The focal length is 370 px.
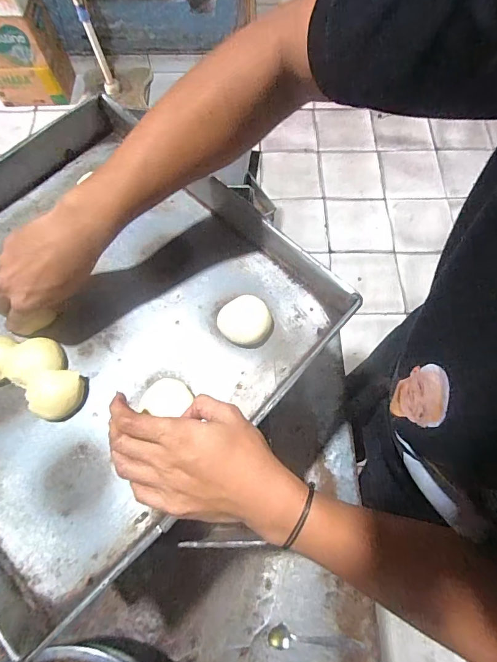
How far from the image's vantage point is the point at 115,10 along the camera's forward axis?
1668 mm

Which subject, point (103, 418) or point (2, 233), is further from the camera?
point (2, 233)

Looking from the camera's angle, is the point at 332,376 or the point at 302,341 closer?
the point at 302,341

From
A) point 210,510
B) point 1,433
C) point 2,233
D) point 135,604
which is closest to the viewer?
point 210,510

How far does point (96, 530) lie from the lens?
38.9 cm

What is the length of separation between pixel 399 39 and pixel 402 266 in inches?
61.40

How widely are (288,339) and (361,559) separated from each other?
0.767 feet

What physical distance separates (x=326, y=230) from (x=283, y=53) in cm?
146.6

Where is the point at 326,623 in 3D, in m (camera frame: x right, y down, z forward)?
(0.126, 0.470, 0.615)

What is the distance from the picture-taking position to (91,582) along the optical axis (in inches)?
14.80

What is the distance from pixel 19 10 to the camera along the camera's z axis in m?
1.55

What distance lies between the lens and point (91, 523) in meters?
0.39

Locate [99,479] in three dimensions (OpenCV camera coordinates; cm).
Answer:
(-16.1, 15.9, 40.6)

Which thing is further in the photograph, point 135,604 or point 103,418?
point 135,604

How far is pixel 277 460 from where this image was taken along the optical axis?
1.054ft

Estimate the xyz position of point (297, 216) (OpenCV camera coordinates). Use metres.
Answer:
(0.230, -0.535, 1.718)

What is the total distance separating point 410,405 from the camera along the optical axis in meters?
0.38

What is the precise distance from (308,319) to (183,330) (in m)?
0.16

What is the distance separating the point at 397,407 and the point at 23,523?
0.41 meters

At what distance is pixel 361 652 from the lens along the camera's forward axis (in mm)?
604

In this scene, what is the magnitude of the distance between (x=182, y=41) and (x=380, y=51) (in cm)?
215.1

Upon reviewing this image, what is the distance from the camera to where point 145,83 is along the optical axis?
6.571ft

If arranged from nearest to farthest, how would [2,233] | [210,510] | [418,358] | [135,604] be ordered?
[210,510], [418,358], [2,233], [135,604]
